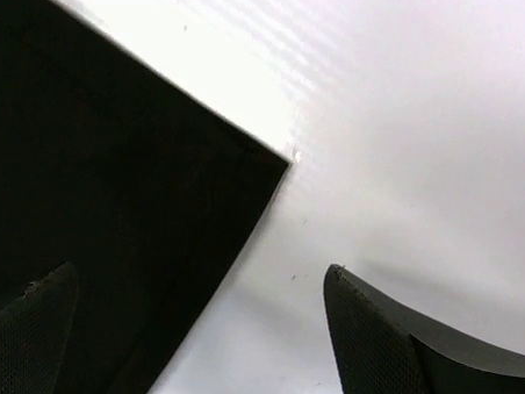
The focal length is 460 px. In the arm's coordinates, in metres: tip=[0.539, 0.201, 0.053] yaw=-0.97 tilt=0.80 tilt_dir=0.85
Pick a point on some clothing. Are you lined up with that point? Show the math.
Clothing: at (8, 149)
Where the gripper would land if lowered vertically: (222, 255)
Gap right in the image ≈ -0.097 m
Gap up in the image ≈ 0.043 m
Image right, in the arm's axes = (cos(yaw), sin(yaw)) = (cos(-0.97), sin(-0.97)) = (0.565, -0.825)
Image up, in the arm's axes = (-sin(yaw), cos(yaw)) = (0.825, 0.565)
Move = gap right * image right + gap up * image up = -0.097 * (0.565, -0.825) + 0.043 * (0.825, 0.565) = (-0.019, 0.104) m
Goal = tip + move = (0.539, 0.201) + (-0.019, 0.104) = (0.520, 0.305) m
Distance to move = sqrt((-0.019)^2 + 0.104^2) = 0.106 m
Lined up (within 0.02 m)? 0.106 >= 0.02, so no
